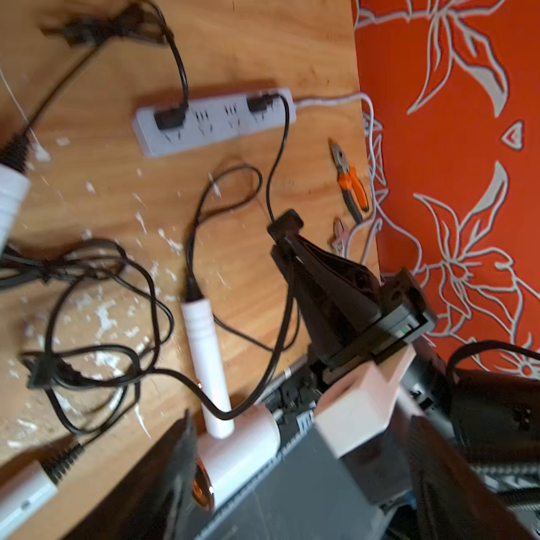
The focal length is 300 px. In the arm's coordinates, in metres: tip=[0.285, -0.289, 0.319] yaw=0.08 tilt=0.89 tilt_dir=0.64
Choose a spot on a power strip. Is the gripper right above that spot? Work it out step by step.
Power strip: pixel (213, 121)
Going straight down, the gripper lands at: (82, 307)
Gap right in the picture ≈ 0.129 m
Gap up in the picture ≈ 0.197 m
Picture right, in the arm's axes = (cos(yaw), sin(yaw)) = (cos(0.08), sin(0.08)) = (0.997, 0.080)
Picture up, in the arm's axes = (-sin(yaw), cos(yaw)) = (-0.080, 0.997)
Move = gap right × picture right + gap up × picture up = 0.129 × (0.997, 0.080) + 0.197 × (-0.080, 0.997) = (0.113, 0.207) m
Goal = tip + move = (0.285, -0.289) + (0.113, 0.207) = (0.398, -0.082) m
Distance to move = √(0.113² + 0.207²) = 0.236 m
Lined up (within 0.02 m)? 0.236 ≥ 0.02, so no
